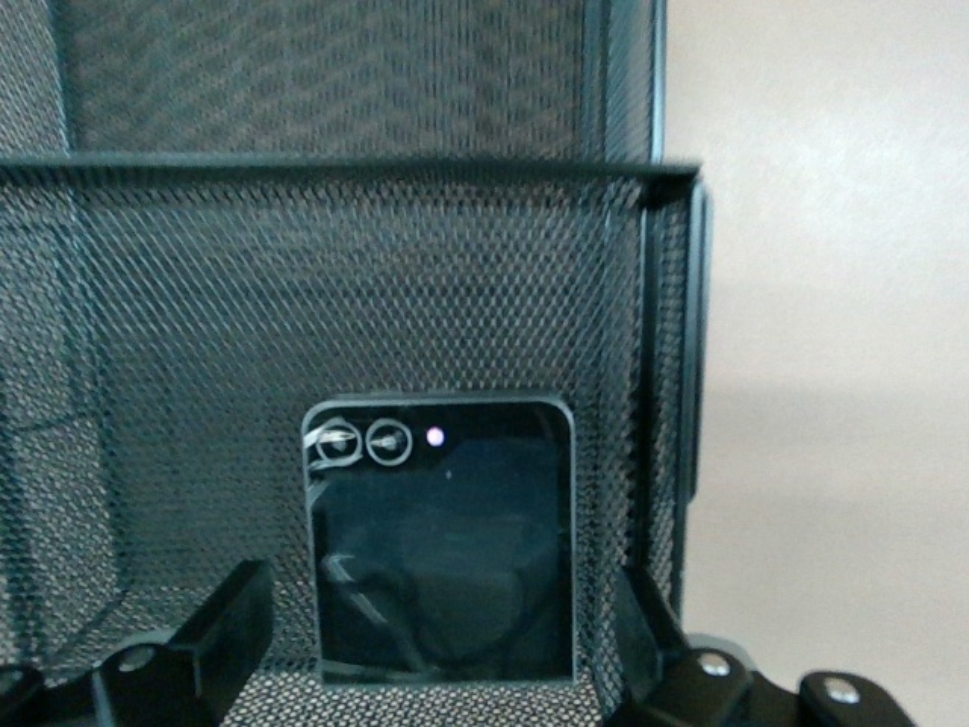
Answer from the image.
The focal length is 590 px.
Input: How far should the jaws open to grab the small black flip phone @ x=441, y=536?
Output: About 7.0 cm across.
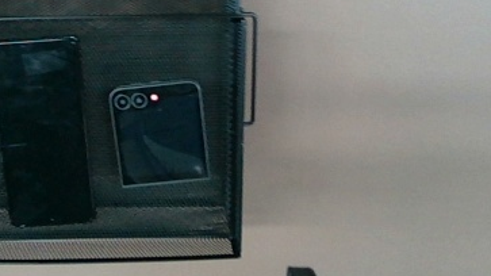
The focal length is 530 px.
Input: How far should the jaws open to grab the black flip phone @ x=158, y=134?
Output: About 6.7 cm across.
